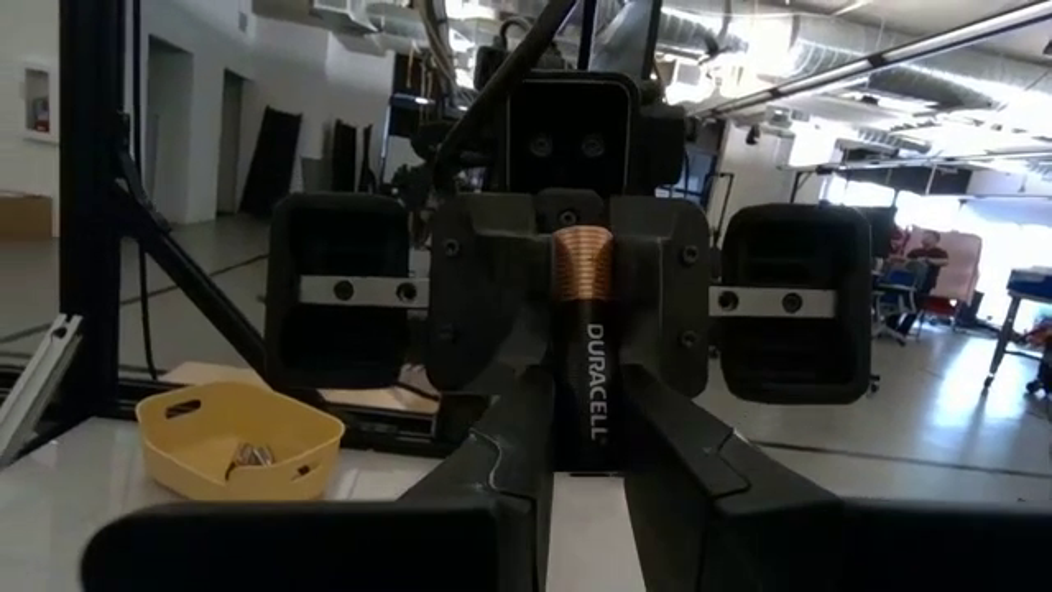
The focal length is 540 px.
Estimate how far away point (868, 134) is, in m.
5.167
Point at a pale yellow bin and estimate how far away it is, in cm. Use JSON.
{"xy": [203, 420], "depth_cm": 48.0}
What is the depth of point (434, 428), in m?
0.580
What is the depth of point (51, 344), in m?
0.474
